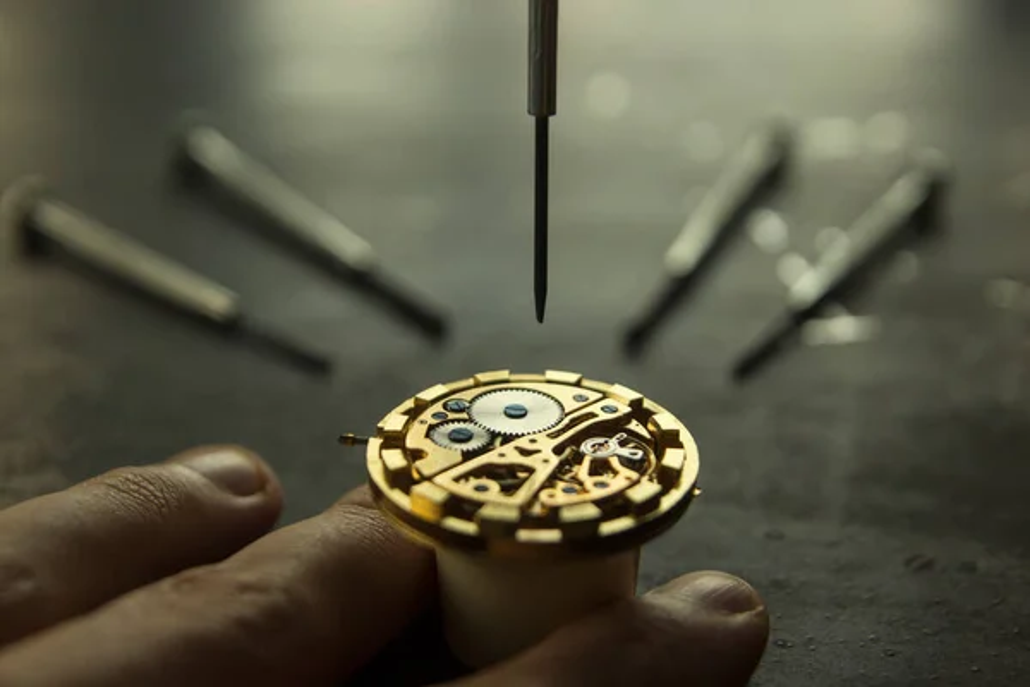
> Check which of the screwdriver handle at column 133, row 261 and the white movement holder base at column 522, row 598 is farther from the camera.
The screwdriver handle.
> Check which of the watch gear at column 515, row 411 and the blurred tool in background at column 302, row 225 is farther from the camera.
The blurred tool in background.
